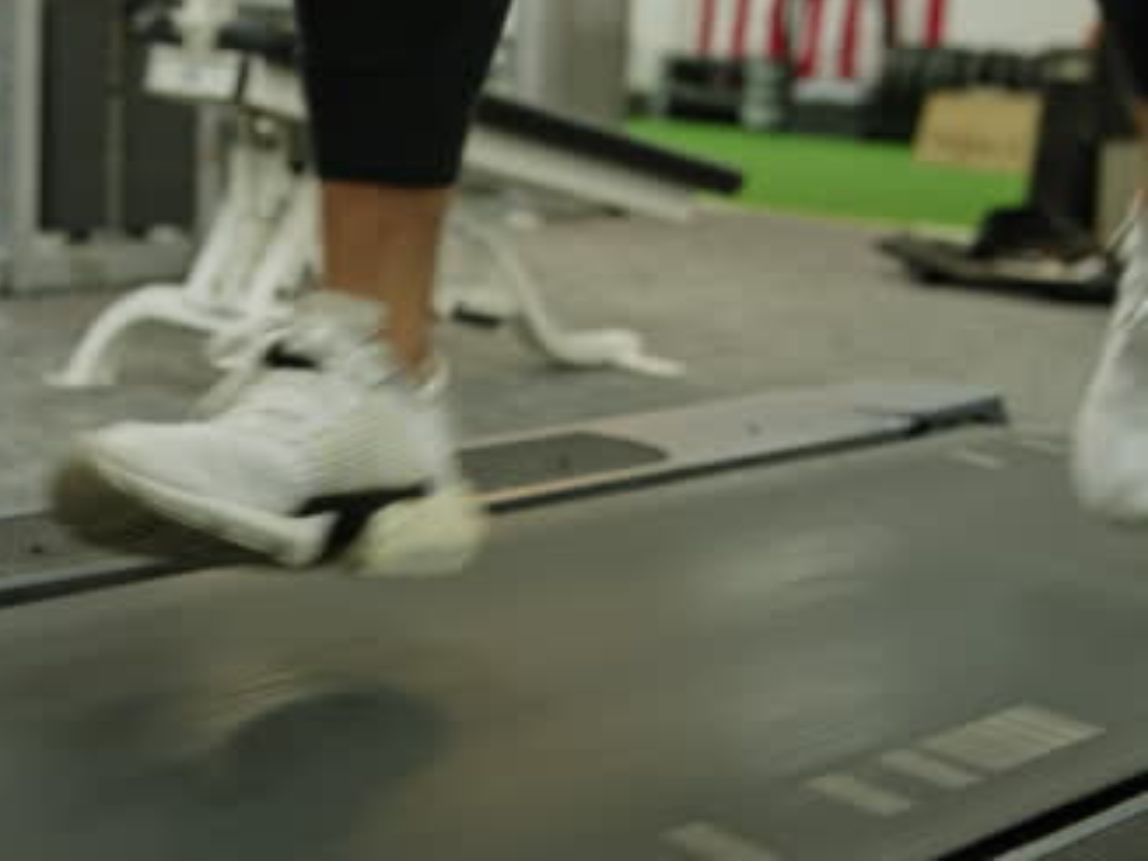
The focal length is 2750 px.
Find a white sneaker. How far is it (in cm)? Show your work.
Location: (288, 463)
Edges: (54, 484), (453, 446)
Size in the image = sqrt((453 - 54)**2 + (484 - 446)**2) = 401 px
Real size ~ 26.0 cm
Distance from the camera = focal length * real size / size in the image = 2750 * 26.0 / 401 = 178.3 cm
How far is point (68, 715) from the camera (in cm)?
177.1
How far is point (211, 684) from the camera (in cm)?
181.5
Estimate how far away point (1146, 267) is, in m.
1.817
